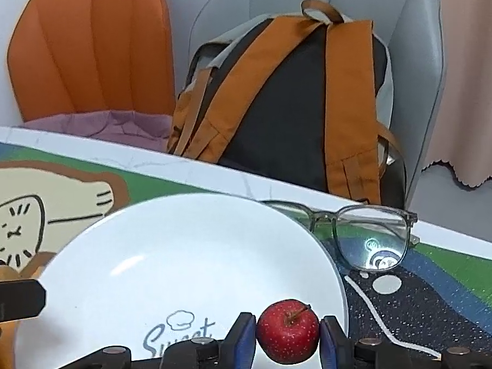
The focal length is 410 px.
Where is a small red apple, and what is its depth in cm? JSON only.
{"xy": [288, 326], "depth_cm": 13.5}
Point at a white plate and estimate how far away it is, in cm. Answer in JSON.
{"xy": [167, 270], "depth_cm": 28.2}
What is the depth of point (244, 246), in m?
0.280
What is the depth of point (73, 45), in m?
0.891
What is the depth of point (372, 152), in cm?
52.3
